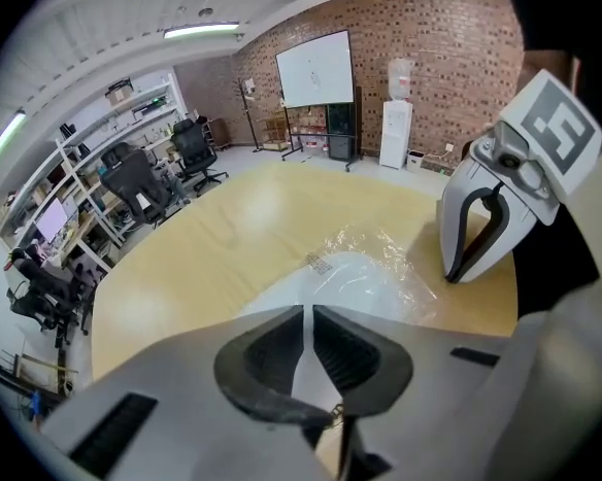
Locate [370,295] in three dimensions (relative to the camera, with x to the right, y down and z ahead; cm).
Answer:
(6.4, 5.1, 13.3)

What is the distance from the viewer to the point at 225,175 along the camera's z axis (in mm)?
2469

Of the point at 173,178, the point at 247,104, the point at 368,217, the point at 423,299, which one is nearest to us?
the point at 423,299

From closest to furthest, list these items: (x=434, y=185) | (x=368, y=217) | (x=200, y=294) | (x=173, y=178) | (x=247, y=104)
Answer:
(x=200, y=294) < (x=368, y=217) < (x=434, y=185) < (x=173, y=178) < (x=247, y=104)

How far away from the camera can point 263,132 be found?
313.5cm

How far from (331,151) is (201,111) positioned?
222.37 inches

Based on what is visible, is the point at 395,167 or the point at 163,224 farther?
the point at 395,167

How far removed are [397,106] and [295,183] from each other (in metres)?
2.00

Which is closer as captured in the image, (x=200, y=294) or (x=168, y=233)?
(x=200, y=294)

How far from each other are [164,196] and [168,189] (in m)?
0.17

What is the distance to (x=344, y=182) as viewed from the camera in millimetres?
282

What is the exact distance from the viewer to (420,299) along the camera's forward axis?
125mm

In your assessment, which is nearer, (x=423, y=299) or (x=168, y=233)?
(x=423, y=299)

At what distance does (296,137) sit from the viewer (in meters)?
2.59

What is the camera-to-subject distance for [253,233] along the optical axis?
228mm

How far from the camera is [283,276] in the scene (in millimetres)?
172

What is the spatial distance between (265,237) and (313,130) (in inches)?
98.20

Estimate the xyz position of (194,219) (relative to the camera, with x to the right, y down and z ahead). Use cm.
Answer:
(-22.1, -4.1, 28.7)

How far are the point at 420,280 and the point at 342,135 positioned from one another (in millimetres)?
2260

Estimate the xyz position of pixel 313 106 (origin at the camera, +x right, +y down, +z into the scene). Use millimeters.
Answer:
(169, -1899, 1767)

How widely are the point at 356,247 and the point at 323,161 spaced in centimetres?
238.3

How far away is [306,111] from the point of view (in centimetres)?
188.6

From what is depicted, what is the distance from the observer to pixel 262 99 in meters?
2.52
